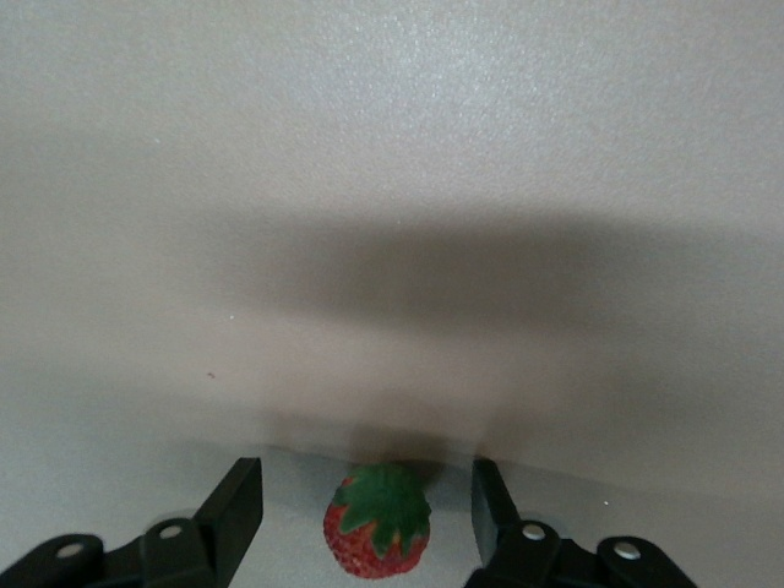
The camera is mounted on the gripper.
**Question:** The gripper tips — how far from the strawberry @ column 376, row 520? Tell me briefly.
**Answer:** The gap from the gripper tips to the strawberry @ column 376, row 520 is around 4.0 centimetres.

